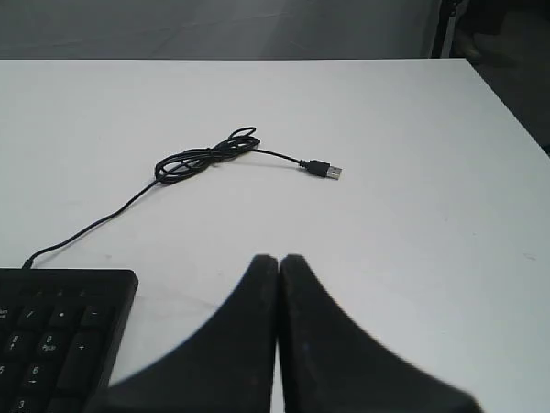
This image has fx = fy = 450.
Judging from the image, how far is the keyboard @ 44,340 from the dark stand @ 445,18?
98.7 centimeters
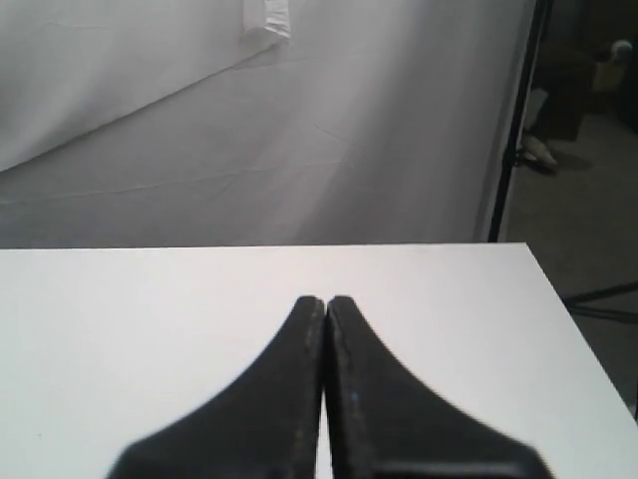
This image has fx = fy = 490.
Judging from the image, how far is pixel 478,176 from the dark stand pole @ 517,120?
15.1 centimeters
